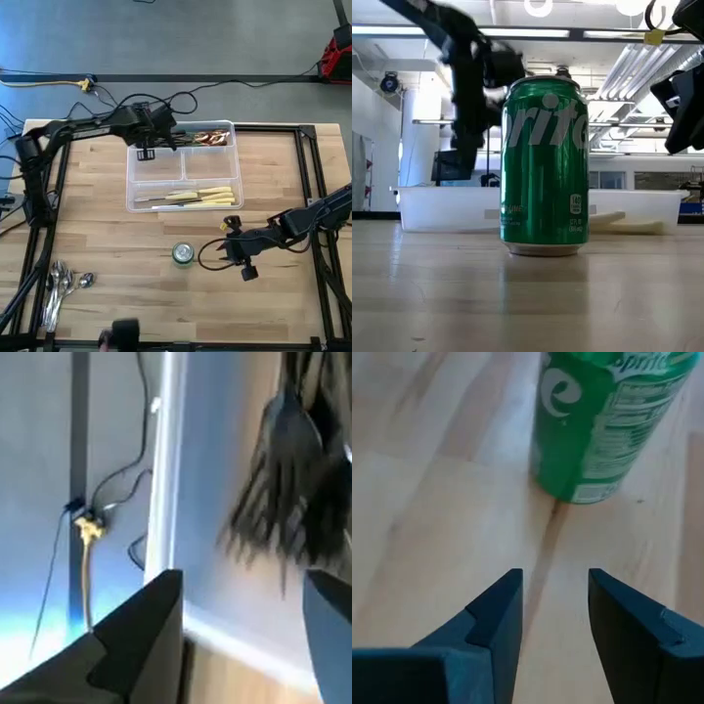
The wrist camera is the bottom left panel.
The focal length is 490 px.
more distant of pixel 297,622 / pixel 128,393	Pixel 128,393
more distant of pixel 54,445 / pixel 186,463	Pixel 54,445
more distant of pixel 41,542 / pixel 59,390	Pixel 41,542
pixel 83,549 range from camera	1.54 m
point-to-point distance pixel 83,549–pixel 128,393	0.52 m
